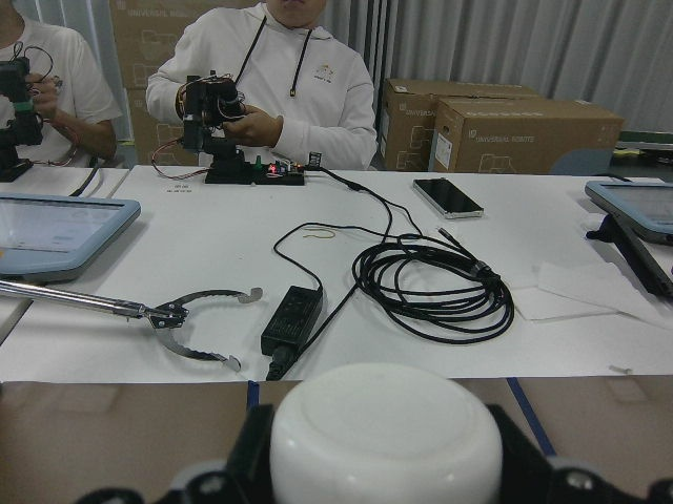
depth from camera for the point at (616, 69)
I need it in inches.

Approximately 124 inches

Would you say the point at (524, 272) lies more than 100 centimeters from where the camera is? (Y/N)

N

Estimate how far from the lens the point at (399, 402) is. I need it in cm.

Approximately 13 centimeters

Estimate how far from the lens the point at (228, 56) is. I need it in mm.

Approximately 1264 millimeters

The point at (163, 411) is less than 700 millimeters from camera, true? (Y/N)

Y

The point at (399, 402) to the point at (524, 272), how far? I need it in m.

Approximately 0.67 meters

